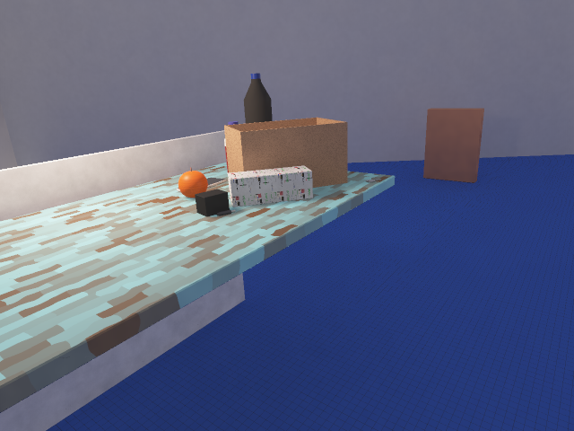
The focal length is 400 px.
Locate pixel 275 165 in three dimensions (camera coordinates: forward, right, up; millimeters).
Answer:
(1051, -30, 131)

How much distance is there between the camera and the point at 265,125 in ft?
3.97

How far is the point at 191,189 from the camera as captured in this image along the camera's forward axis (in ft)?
3.39

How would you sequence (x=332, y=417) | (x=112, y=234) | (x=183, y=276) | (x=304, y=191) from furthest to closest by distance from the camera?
(x=332, y=417) > (x=304, y=191) > (x=112, y=234) > (x=183, y=276)

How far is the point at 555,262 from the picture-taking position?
1994 millimetres

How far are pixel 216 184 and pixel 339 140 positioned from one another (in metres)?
0.38

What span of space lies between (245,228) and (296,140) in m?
0.34

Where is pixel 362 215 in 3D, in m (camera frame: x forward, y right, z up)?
(2.825, 0.537, 0.003)

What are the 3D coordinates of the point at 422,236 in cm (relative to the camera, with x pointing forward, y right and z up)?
(239.7, 81.7, -12.7)

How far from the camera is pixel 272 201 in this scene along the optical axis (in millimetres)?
989

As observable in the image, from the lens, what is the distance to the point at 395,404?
118.8 centimetres

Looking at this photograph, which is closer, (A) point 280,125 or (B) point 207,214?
(B) point 207,214

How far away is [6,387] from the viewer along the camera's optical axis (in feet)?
1.38

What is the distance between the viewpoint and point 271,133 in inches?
40.22

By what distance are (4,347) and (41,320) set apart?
59mm

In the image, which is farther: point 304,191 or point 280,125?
point 280,125

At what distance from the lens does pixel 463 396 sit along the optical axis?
1.21 metres

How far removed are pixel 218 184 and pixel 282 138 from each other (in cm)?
27.2

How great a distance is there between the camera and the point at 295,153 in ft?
3.48

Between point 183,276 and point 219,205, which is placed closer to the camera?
point 183,276

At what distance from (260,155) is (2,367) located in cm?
71.3

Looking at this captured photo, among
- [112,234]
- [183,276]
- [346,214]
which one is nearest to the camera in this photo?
[183,276]

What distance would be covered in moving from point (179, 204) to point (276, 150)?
0.936 feet
